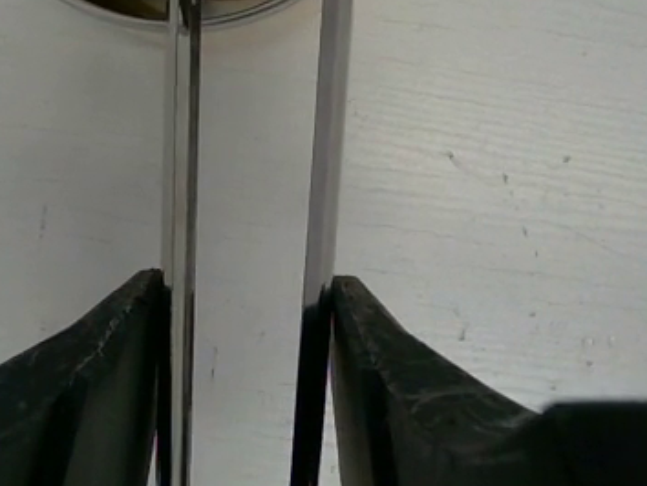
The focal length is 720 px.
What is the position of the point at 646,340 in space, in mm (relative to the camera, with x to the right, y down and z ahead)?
(107, 32, 247)

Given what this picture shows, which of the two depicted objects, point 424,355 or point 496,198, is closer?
point 424,355

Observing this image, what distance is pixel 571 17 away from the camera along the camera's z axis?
231 millimetres

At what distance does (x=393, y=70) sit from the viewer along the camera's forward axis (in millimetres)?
232

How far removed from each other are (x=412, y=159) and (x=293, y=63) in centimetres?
5.0

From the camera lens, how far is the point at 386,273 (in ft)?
0.795

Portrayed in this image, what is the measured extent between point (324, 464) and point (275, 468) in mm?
17

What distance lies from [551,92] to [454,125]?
0.033 m

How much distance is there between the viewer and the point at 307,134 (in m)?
0.235

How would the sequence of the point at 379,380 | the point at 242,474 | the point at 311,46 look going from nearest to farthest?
1. the point at 379,380
2. the point at 311,46
3. the point at 242,474

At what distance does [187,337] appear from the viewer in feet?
0.790

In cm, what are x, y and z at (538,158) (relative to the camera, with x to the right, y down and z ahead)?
(7.0, -2.8, 23.8)

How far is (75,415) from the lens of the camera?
88mm

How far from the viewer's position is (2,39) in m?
0.228

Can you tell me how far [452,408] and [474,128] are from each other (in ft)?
0.554

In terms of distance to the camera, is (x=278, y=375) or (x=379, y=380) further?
(x=278, y=375)

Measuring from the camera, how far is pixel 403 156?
23.7 centimetres

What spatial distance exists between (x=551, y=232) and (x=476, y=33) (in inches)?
2.74

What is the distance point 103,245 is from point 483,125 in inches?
5.21

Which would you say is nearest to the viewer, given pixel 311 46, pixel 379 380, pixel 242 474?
pixel 379 380

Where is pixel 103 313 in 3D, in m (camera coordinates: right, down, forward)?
(-0.036, 0.012, 0.116)

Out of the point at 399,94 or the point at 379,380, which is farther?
the point at 399,94

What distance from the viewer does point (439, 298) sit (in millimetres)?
244
